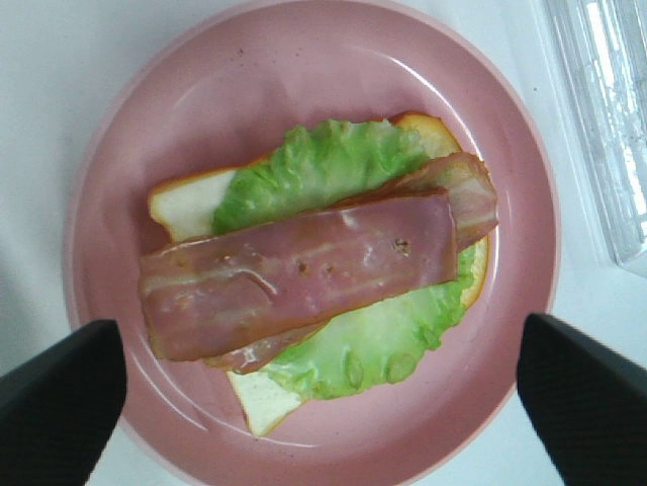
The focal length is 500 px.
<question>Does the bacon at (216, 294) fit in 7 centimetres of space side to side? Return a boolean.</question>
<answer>true</answer>
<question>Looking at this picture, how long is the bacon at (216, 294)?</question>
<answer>about 12.5 centimetres</answer>
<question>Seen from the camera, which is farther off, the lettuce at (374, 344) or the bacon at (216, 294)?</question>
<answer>the lettuce</answer>
